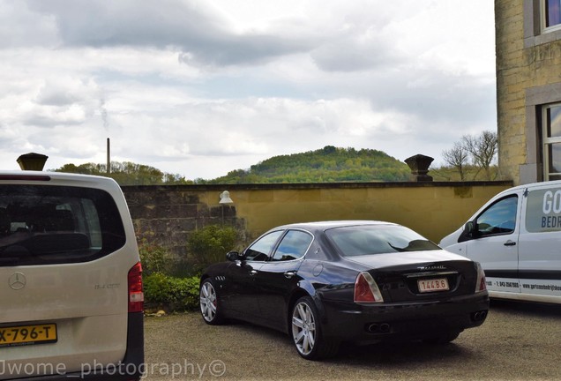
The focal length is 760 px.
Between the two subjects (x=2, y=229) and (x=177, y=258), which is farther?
(x=177, y=258)

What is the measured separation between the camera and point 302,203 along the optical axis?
1627 centimetres

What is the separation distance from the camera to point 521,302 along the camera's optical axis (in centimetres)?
1141

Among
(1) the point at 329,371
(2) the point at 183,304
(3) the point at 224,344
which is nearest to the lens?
(1) the point at 329,371

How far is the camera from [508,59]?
18109mm

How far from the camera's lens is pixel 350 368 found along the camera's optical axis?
282 inches

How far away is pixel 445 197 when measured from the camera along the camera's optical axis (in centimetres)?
1777

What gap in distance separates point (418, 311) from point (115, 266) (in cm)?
316

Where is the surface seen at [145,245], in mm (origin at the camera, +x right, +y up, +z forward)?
(-2612, -1071, 14758)

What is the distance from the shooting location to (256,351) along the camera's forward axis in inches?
319

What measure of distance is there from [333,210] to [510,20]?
6.34 meters

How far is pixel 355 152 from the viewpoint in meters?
34.5

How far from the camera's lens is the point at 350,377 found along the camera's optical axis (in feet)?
22.3

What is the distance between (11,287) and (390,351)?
4330 millimetres

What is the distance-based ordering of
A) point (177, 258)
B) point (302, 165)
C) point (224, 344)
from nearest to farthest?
point (224, 344) < point (177, 258) < point (302, 165)

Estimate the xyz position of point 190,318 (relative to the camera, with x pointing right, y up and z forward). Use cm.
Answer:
(-127, -183, 1082)

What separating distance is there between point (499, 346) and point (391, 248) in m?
1.58

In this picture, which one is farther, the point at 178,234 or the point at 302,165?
the point at 302,165

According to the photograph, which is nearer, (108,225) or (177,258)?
(108,225)

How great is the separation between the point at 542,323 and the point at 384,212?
7.64 m

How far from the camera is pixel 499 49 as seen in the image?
18.4 metres

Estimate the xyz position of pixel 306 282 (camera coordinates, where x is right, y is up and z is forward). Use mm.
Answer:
(265, -938, 7730)

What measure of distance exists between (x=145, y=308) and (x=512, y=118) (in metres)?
10.6
